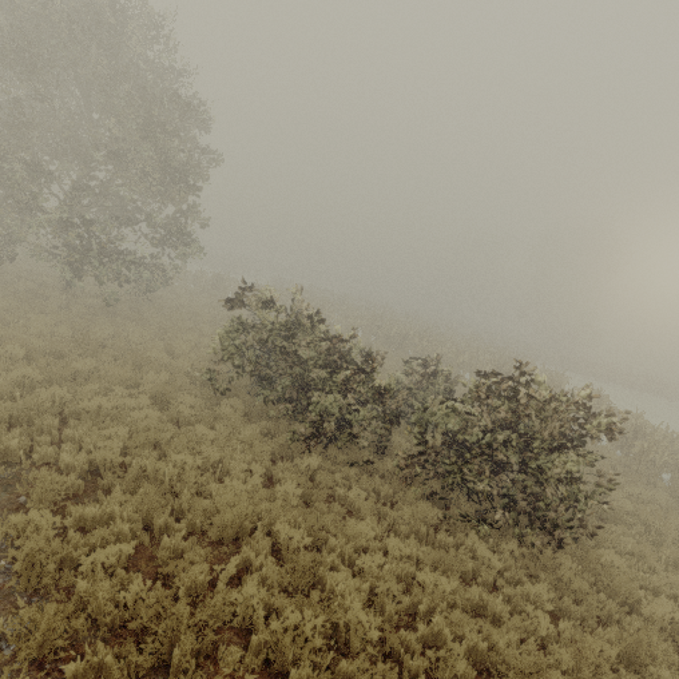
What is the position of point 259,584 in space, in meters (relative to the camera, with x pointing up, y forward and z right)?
(-3.52, 5.99, -1.13)

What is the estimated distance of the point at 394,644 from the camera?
512 centimetres

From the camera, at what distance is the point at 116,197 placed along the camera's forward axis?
20901mm

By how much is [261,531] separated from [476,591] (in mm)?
3781

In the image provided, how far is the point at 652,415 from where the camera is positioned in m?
32.2

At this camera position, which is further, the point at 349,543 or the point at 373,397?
the point at 373,397

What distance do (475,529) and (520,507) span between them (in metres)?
1.07

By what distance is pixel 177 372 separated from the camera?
13.2 m

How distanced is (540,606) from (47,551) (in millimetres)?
7293

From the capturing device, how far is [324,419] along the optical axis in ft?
32.0

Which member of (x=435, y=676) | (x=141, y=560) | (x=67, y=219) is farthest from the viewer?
(x=67, y=219)

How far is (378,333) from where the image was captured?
99.9 feet

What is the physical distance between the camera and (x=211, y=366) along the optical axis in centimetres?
1464

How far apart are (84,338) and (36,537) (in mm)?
9465

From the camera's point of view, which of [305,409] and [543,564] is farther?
[305,409]

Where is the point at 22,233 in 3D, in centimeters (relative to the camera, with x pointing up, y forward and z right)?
(400, 1716, -1209)

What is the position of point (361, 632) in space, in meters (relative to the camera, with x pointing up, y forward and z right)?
(-3.68, 5.16, 0.28)

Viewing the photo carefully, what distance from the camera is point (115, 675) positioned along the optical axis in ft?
14.2

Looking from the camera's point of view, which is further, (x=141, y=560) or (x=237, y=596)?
(x=141, y=560)

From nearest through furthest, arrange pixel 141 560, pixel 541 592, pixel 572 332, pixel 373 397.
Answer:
pixel 141 560 < pixel 541 592 < pixel 373 397 < pixel 572 332

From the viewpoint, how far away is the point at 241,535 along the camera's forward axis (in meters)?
7.00

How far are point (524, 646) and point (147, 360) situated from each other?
11.7m
